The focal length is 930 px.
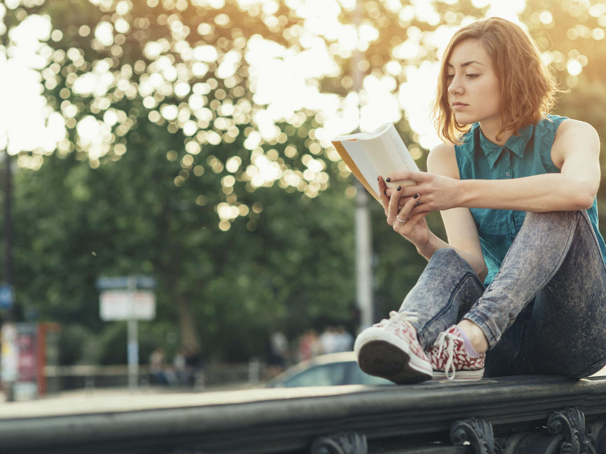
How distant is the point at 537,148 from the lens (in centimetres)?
294

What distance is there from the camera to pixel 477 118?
9.85ft

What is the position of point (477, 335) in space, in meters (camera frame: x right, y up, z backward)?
(0.48, -0.30, -2.54)

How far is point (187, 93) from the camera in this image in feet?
74.3

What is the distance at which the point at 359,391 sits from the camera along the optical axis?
1.99 m

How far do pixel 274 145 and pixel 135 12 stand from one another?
4.85 meters

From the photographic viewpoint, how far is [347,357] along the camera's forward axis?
8880mm

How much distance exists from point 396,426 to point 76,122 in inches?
834

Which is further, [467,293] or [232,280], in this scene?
[232,280]

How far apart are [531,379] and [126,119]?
67.5 feet

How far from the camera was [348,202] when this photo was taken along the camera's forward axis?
27.9 m

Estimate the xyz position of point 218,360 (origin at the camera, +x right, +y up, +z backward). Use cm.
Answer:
(-332, -525, -3662)

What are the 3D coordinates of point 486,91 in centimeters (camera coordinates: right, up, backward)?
(58, 43, -295)

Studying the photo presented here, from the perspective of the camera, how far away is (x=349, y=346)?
970 inches

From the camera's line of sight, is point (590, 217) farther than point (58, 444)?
Yes

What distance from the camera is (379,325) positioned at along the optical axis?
2.43 metres

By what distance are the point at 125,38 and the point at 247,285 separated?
11638mm

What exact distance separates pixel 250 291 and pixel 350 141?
95.7ft

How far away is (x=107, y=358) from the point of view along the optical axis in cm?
3542

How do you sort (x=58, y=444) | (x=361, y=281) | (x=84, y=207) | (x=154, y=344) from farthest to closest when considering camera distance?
(x=154, y=344)
(x=84, y=207)
(x=361, y=281)
(x=58, y=444)

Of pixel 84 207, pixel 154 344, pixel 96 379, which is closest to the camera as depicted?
pixel 84 207

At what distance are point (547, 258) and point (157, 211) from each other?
22314 mm

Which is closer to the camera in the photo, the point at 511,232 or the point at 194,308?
the point at 511,232
